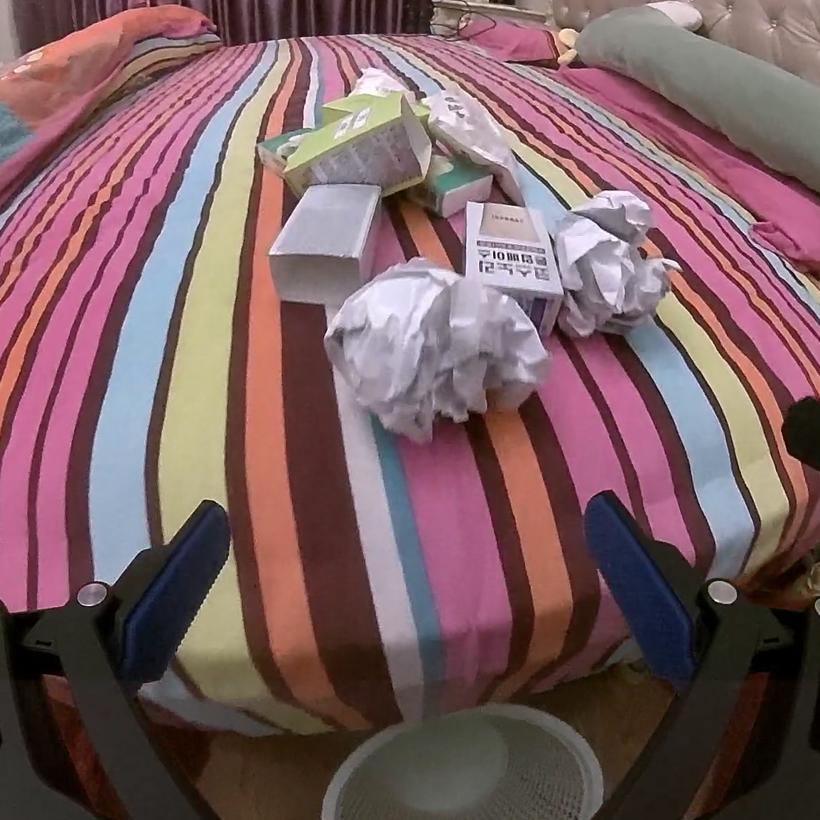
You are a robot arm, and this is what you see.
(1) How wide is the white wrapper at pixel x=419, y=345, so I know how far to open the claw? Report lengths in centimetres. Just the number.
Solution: 6.7
